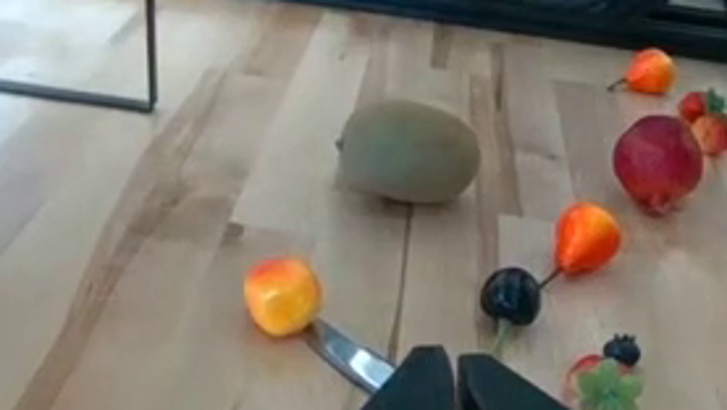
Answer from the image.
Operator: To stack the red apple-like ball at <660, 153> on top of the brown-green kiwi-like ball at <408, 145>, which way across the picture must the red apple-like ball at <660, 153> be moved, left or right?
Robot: left
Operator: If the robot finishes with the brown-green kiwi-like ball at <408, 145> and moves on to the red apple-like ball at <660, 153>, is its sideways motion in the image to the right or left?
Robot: right
